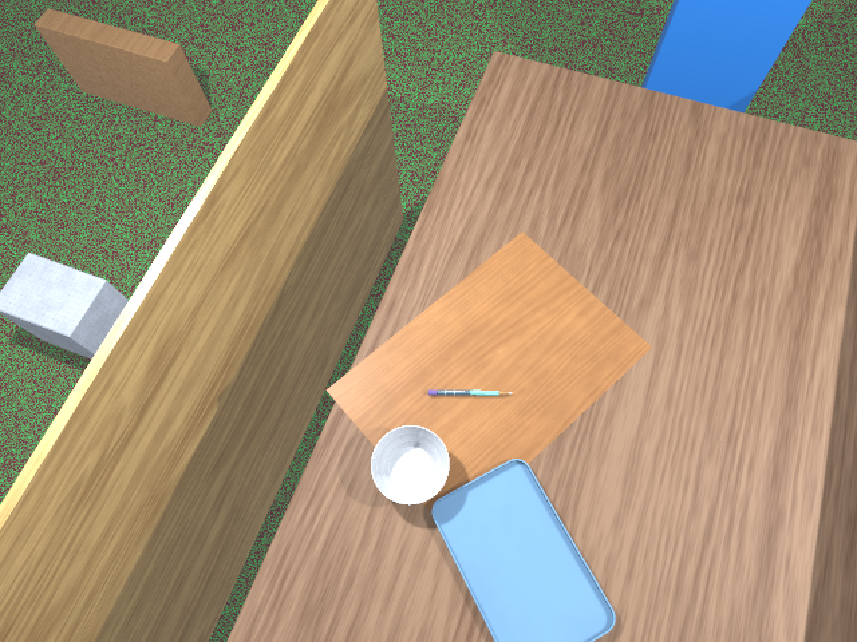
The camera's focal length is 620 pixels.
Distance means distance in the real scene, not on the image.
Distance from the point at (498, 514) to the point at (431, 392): 23.2 centimetres
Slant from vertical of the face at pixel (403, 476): 90°
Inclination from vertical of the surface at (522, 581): 90°
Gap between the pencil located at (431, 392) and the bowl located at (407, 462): 7.7 centimetres
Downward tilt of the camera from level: 66°
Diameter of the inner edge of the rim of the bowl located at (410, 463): 12.4 centimetres
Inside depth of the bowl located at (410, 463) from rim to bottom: 4.1 centimetres
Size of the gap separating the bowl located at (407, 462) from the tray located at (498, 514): 1.9 centimetres
